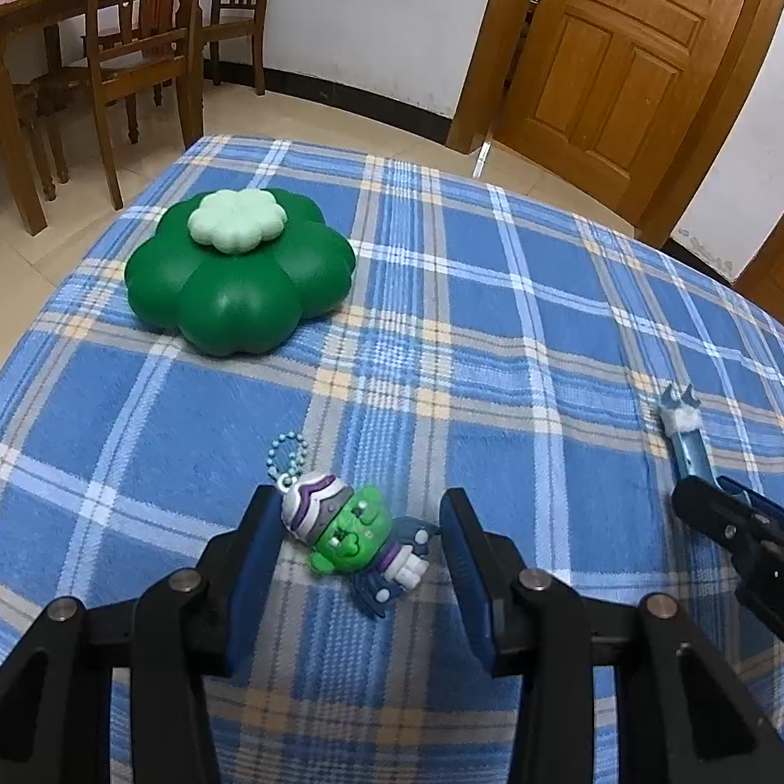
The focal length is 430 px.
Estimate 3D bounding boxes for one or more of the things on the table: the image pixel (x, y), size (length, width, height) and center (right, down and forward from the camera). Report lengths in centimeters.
- green figurine keychain: [348, 531]; [6.3, 2.9, 2.2]; [-1.8, 3.5, 12.1] cm

